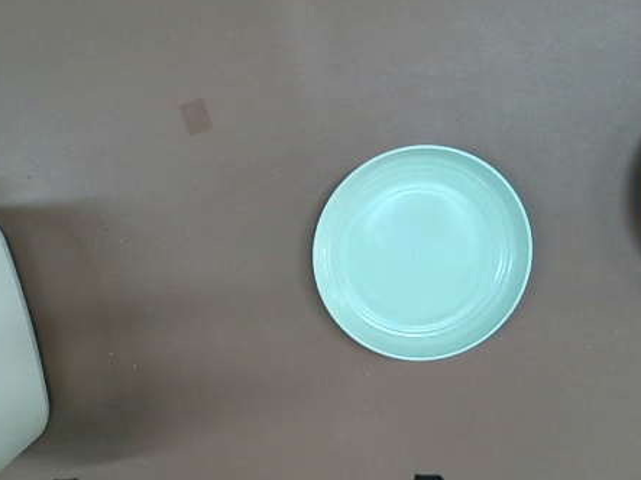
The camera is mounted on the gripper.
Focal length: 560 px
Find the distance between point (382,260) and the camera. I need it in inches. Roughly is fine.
21 inches
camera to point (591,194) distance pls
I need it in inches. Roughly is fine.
21 inches
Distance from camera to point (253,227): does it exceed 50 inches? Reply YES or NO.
NO
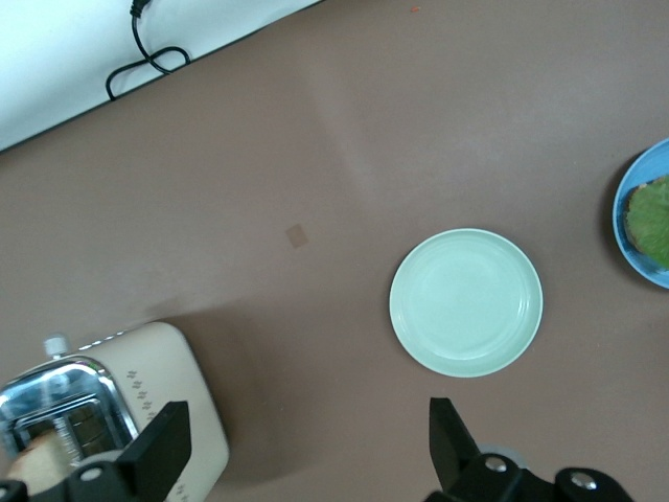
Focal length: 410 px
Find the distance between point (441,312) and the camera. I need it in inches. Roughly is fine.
22 inches
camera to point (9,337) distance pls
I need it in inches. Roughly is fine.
25 inches
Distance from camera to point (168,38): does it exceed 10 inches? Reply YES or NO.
YES
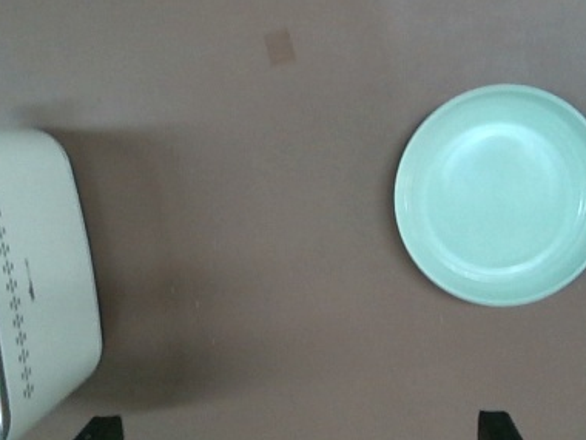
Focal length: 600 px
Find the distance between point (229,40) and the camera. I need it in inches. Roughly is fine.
22 inches
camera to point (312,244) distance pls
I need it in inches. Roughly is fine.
23 inches
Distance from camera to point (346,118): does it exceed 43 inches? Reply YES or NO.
NO
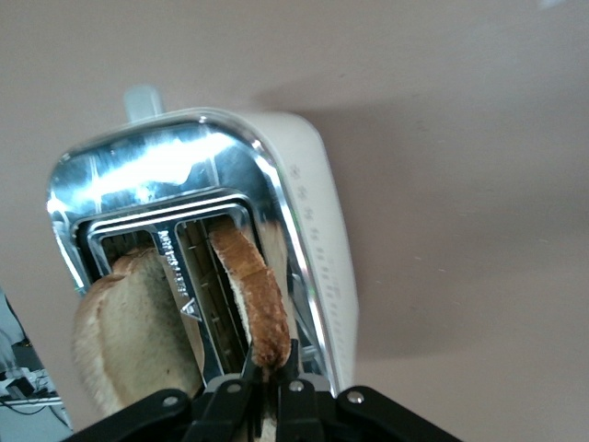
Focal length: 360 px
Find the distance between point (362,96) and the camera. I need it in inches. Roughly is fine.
13 inches
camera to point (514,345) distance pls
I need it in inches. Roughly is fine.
15 inches
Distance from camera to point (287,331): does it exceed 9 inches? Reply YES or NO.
NO
